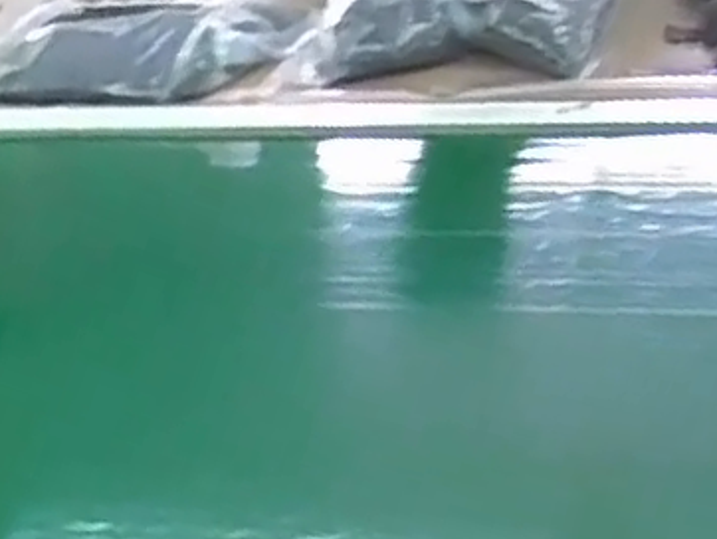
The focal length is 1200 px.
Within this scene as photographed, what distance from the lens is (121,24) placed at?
104.0 cm

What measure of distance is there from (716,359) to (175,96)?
0.595 m

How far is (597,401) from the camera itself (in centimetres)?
134.0

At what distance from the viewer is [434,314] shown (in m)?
1.471

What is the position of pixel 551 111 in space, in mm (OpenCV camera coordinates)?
(145, -119, 952)

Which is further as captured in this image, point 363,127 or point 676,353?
point 676,353

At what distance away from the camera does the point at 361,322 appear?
1517mm

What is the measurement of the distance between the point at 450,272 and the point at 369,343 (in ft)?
0.471

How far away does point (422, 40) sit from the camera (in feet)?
3.405

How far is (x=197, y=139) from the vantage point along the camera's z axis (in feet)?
3.320

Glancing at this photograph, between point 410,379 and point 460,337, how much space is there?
8.1 centimetres

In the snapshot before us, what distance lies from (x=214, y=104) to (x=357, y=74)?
0.123 meters

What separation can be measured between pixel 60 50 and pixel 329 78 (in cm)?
23.3

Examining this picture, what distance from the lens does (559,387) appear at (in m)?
1.374

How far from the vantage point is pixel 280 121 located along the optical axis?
0.998 metres

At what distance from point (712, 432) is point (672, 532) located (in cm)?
11.0

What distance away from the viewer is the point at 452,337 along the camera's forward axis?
4.802 ft

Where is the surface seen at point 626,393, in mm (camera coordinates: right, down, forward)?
(283, 133, 1312)

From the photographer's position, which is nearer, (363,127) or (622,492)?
(363,127)

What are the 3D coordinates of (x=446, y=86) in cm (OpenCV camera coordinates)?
(7.1, -15.0, 102.3)
